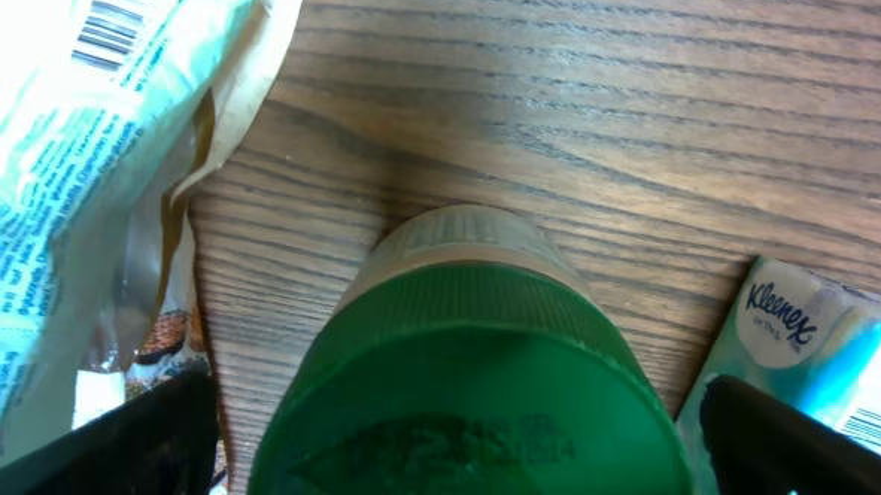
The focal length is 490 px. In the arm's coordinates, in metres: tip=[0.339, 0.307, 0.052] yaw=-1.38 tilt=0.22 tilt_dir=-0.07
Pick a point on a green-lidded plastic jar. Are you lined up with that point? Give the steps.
Green-lidded plastic jar: pixel (471, 389)
Spot straight below the gripper: (462, 296)
Offset right in the picture: about -0.001 m
Offset up in the picture: about 0.021 m (measured in the arm's xy plane; from this camera angle, the point appears below the landing spot)
Picture right, in the arm's axes = (cos(yaw), sin(yaw)) = (cos(-1.38), sin(-1.38)) = (0.190, -0.982)
Picture up, in the arm's axes = (-sin(yaw), cos(yaw)) = (0.982, 0.190)
Move = offset right * picture right + offset up * picture up = -0.001 * (0.190, -0.982) + 0.021 * (0.982, 0.190) = (0.020, 0.005) m
Target = tip + move = (0.339, 0.307) + (0.020, 0.005) = (0.359, 0.312) m
Length of the move = sqrt(0.020^2 + 0.005^2) = 0.021 m
Lined up (within 0.02 m)? 0.021 >= 0.02, so no
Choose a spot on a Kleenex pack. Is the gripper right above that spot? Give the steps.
Kleenex pack: pixel (820, 340)
Spot straight below the gripper: (462, 296)
Offset right in the picture: about 0.082 m
Offset up in the picture: about 0.004 m
Picture right, in the arm's axes = (cos(yaw), sin(yaw)) = (cos(-1.38), sin(-1.38)) = (0.190, -0.982)
Picture up, in the arm's axes = (-sin(yaw), cos(yaw)) = (0.982, 0.190)
Move = offset right * picture right + offset up * picture up = 0.082 * (0.190, -0.982) + 0.004 * (0.982, 0.190) = (0.020, -0.080) m
Target = tip + move = (0.339, 0.307) + (0.020, -0.080) = (0.359, 0.227) m
Length of the move = sqrt(0.020^2 + (-0.080)^2) = 0.082 m
Lined up (within 0.02 m)? 0.082 >= 0.02, so no
